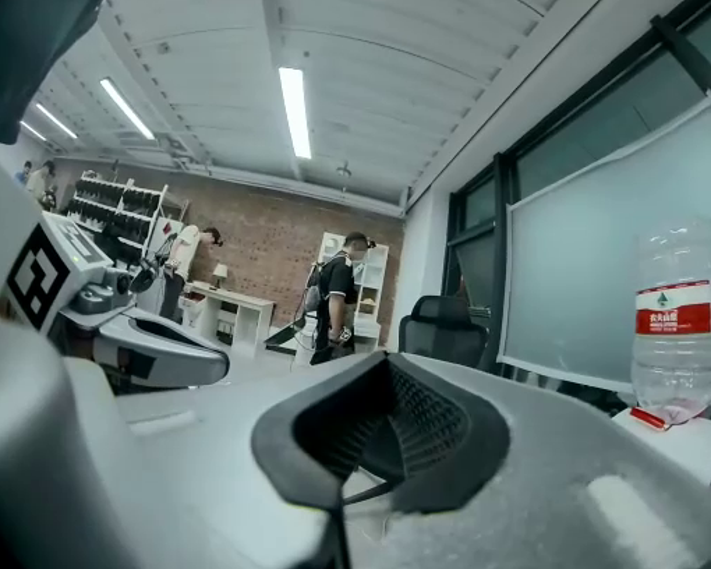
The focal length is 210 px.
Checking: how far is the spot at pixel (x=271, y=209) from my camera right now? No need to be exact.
The depth is 126 inches.
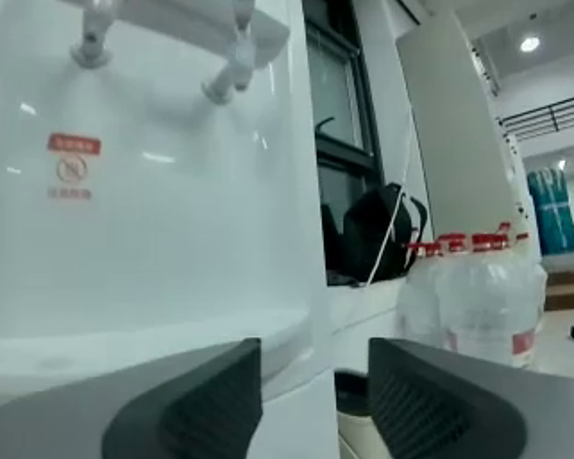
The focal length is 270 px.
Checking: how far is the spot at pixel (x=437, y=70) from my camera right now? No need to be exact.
The depth is 48 inches.
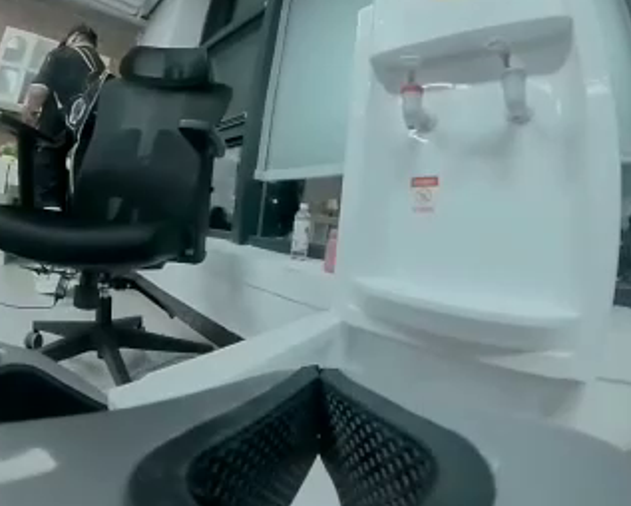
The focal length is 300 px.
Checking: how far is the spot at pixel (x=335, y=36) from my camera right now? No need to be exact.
The depth is 48 inches.
